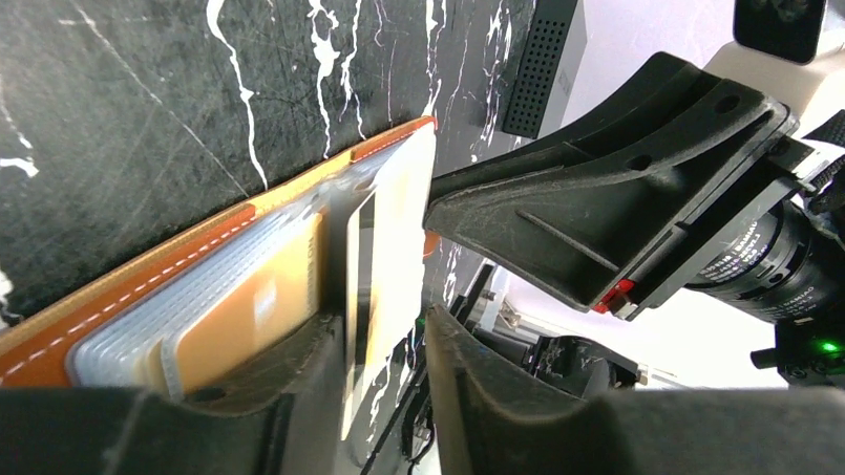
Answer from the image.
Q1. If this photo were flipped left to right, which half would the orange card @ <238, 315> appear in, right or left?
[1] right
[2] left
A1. [1]

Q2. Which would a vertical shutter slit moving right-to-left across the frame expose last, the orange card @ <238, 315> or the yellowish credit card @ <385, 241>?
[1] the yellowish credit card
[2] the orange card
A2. [2]

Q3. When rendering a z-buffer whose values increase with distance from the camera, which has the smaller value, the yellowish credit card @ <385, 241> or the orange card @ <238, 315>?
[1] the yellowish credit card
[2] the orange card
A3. [2]

